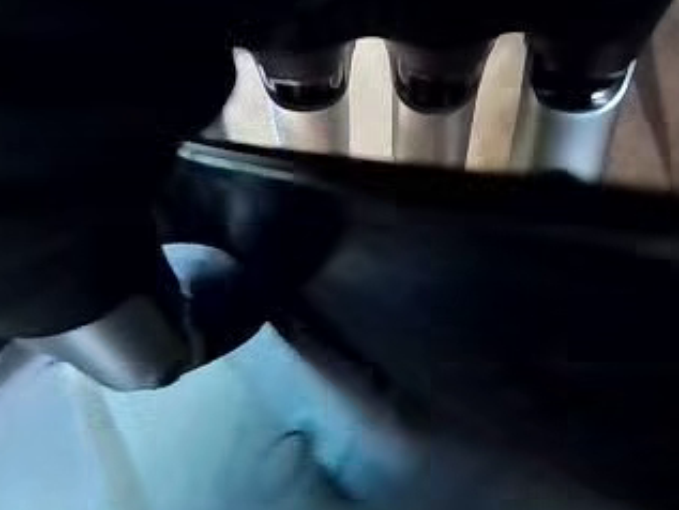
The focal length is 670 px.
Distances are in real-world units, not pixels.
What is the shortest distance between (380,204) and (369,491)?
0.05 m

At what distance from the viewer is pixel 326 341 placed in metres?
0.13

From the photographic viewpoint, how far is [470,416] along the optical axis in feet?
0.35

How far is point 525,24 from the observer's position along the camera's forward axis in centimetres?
8.1

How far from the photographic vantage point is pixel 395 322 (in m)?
0.11

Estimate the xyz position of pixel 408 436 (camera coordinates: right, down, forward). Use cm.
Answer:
(1.2, 3.2, 11.6)

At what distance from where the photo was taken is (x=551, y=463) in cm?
9.7

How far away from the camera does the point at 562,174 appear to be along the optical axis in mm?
109

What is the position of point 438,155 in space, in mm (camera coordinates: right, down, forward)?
(18, -18, 126)

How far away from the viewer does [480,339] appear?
9.6 centimetres

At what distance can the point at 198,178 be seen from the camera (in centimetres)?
12.3

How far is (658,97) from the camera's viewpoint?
129 millimetres

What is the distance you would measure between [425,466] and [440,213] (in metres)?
0.05

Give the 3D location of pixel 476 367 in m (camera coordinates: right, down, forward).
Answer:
(0.021, 0.017, 0.100)
